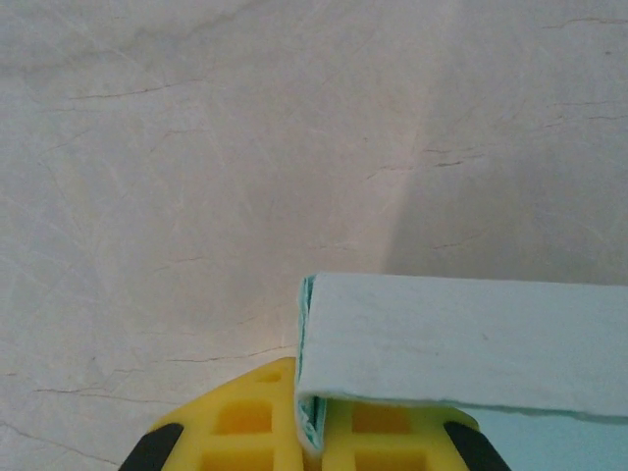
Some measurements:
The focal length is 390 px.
In camera coordinates, pixel 129,451 has a depth of 0.131 m.
Measured point to point, pixel 380,175 and pixel 483,57 are 0.051 m apart.
Pixel 120,154 is at a depth of 0.124 m.
Relative to the camera, pixel 483,57 sits at a depth of 0.126 m.
